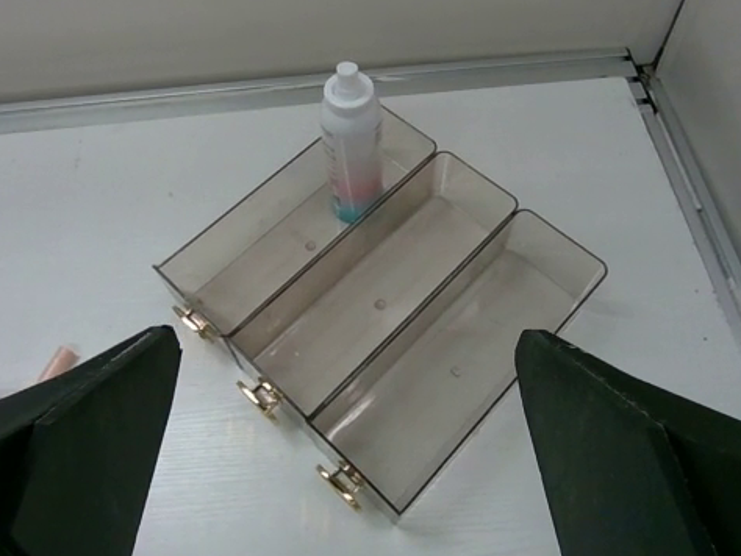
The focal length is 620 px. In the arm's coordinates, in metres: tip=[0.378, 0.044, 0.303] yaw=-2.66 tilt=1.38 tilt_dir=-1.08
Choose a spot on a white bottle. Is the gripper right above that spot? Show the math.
White bottle: at (350, 108)
Spot straight below the gripper: (362, 511)
Offset right in the picture ≈ -0.004 m
Offset up in the picture ≈ 0.230 m
Picture right, in the arm's axes = (cos(yaw), sin(yaw)) = (cos(-2.66), sin(-2.66)) = (-0.886, -0.463)
Picture up, in the arm's axes = (-sin(yaw), cos(yaw)) = (0.463, -0.886)
Move = offset right · picture right + offset up · picture up = -0.004 · (-0.886, -0.463) + 0.230 · (0.463, -0.886) = (0.110, -0.202) m
Goal = tip + move = (0.378, 0.044) + (0.110, -0.202) = (0.488, -0.158) m
Distance to move = √(0.110² + (-0.202)²) = 0.230 m
Lined up (within 0.02 m)? 0.230 ≥ 0.02, so no
